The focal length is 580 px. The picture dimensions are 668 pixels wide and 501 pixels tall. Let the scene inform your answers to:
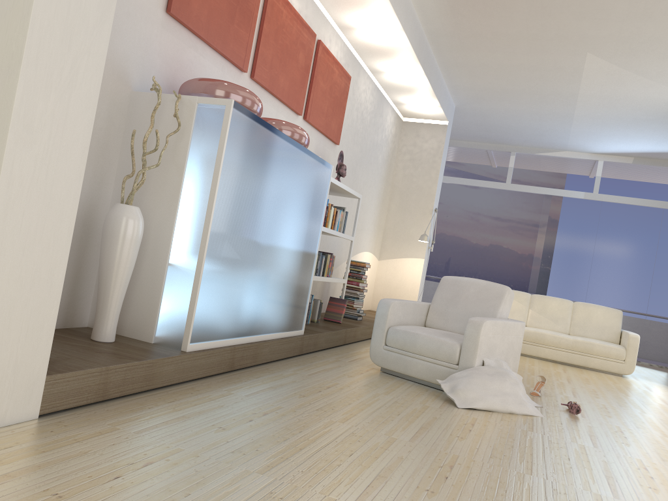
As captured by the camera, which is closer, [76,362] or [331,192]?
[76,362]

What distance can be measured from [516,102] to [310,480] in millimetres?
7645

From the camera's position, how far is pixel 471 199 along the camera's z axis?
16491 mm

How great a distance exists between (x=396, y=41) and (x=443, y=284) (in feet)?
9.23

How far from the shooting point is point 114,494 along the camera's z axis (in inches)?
66.3

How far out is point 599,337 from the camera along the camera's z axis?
312 inches

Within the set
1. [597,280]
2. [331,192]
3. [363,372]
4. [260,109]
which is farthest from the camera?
[597,280]

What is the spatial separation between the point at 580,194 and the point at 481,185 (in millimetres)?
1769

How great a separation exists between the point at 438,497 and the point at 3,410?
5.19 feet

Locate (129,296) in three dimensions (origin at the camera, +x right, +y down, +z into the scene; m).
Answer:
(-1.15, 0.26, 3.27)

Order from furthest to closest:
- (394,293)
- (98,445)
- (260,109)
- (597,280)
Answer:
(597,280)
(394,293)
(260,109)
(98,445)

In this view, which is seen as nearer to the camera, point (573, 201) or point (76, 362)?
point (76, 362)

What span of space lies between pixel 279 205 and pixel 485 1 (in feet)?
11.0

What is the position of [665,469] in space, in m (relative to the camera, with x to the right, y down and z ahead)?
(1.78, 1.17, 3.10)

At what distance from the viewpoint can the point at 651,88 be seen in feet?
23.3

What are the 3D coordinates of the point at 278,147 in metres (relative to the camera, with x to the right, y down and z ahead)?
(-0.36, -0.67, 3.75)

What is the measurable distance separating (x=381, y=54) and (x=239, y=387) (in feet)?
15.4

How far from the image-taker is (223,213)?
325cm

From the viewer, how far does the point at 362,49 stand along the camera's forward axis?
6.61 meters

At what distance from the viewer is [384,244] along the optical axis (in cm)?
906

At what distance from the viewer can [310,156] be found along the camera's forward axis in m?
4.25

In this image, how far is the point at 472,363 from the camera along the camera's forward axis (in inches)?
160

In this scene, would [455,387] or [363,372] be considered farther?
[363,372]
